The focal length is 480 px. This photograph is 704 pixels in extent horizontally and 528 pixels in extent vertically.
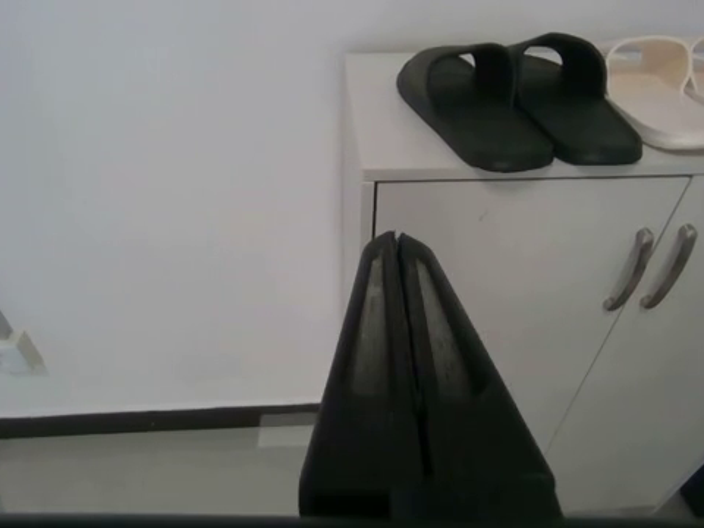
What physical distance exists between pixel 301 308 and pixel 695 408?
557 mm

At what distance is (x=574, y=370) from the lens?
1.667 feet

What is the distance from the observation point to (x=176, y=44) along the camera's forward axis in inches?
21.13

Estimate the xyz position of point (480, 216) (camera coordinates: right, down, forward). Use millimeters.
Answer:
(95, -36, 358)

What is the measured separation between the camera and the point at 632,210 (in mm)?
374

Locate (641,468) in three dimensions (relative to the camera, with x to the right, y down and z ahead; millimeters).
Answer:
(409, 289, 665)

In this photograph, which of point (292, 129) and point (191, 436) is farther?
point (191, 436)

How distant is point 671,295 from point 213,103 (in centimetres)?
53.2

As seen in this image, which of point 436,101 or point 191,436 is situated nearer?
point 436,101

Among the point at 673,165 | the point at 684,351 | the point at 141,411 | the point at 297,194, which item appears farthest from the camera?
the point at 141,411

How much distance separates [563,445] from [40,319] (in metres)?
0.80

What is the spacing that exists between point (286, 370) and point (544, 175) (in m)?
0.66

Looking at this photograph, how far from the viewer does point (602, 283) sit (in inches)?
16.67

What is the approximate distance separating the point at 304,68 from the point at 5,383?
77.8 cm

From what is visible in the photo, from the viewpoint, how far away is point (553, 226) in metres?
0.37

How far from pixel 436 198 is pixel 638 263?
0.642 feet

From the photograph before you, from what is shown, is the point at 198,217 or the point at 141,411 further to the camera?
the point at 141,411

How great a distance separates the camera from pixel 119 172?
0.62 m

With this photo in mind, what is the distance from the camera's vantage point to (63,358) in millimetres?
828

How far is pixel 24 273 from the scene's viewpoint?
2.317 feet

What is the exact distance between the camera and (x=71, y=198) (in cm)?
63.7

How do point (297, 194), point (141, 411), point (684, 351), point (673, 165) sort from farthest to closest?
1. point (141, 411)
2. point (297, 194)
3. point (684, 351)
4. point (673, 165)

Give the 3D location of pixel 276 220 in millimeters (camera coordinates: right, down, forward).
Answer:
(-107, -62, 680)
